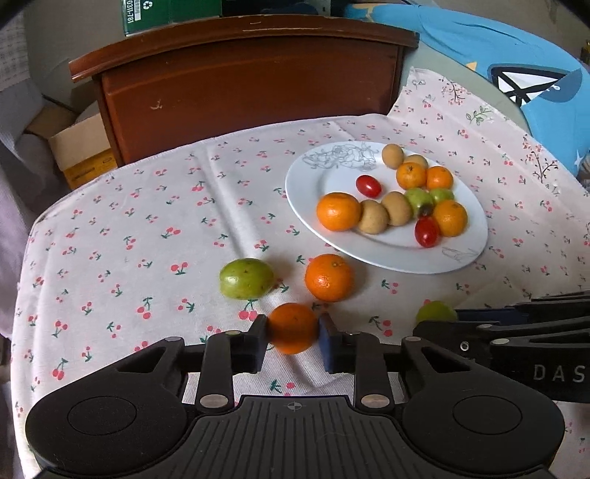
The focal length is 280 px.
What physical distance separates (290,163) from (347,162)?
0.209 feet

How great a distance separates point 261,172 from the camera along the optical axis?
28.3 centimetres

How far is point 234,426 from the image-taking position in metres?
0.050

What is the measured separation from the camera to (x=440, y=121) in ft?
1.111

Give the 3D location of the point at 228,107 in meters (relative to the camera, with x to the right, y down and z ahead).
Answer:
(-0.087, -0.191, 0.314)

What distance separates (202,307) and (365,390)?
0.137m

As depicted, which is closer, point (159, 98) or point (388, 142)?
point (159, 98)

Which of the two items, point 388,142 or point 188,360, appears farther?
point 388,142

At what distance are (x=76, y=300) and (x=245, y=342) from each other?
0.557 ft

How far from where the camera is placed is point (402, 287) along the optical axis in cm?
18.9

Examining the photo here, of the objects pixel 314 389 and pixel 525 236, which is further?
pixel 525 236

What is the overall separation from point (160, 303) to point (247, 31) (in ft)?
0.977

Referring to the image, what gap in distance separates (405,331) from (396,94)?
1.353 ft

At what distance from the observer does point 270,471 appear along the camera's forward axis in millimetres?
39

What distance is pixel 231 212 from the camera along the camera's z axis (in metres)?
0.241

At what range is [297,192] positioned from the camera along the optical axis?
23.8 cm

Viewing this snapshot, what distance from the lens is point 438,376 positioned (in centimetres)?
6.5

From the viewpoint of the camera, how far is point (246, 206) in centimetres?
24.3

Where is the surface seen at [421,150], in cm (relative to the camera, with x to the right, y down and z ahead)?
(17.9, -14.8, 34.3)

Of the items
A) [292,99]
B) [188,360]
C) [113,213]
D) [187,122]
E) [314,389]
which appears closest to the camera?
[188,360]

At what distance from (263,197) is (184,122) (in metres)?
0.167

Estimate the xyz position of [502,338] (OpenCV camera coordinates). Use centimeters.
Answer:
(8.7, 3.5, 8.8)

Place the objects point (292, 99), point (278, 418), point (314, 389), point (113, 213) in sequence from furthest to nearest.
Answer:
point (292, 99) > point (113, 213) > point (314, 389) > point (278, 418)
